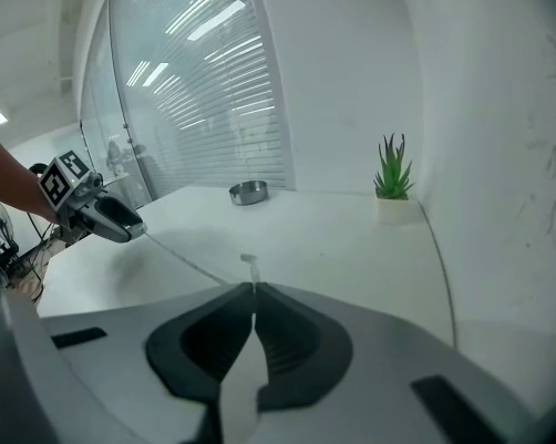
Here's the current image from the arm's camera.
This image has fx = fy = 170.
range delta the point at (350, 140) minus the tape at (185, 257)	5 cm
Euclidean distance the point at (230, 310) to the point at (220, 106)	54 cm
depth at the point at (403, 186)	23 cm
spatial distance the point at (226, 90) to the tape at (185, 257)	46 cm
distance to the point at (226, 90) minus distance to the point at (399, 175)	15 cm
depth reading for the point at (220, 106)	42 cm
